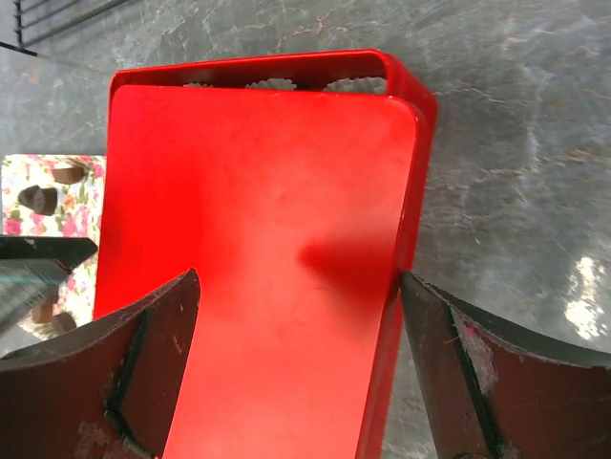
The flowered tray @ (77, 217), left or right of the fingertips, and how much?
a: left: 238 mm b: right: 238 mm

a: left: 238 mm

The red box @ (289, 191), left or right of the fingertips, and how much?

Left: 4 mm.

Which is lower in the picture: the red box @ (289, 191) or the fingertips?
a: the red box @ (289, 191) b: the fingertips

b: the fingertips

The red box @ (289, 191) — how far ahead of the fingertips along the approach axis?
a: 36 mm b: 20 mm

a: 36 mm

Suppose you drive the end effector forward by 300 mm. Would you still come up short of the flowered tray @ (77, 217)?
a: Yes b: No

b: No

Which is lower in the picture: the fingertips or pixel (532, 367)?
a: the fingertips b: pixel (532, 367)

b: pixel (532, 367)

